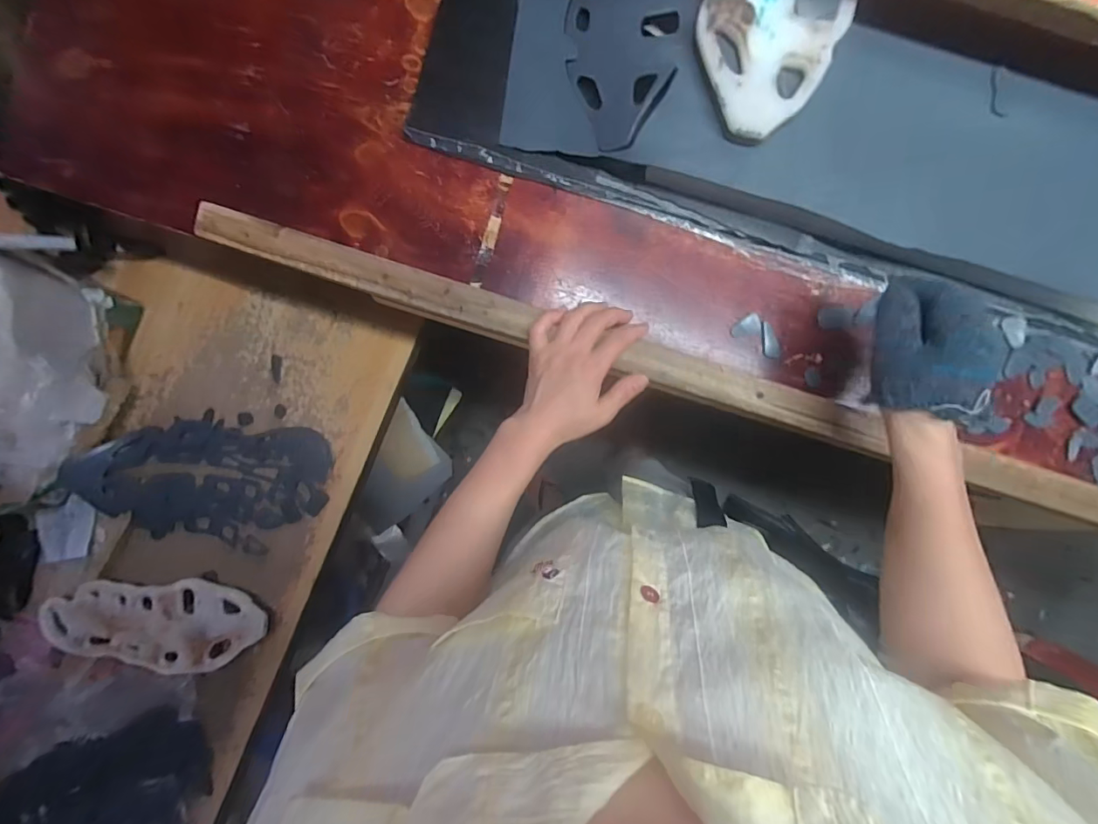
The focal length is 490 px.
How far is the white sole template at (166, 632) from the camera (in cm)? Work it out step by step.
Endpoints: (38, 626), (269, 626)
Physical span ≈ 29.4 cm
Span in the image = 269 − 38 = 231 px
Depth = focal length × physical span ÷ span in the image = 490 × 29.4 ÷ 231 = 62.4 cm
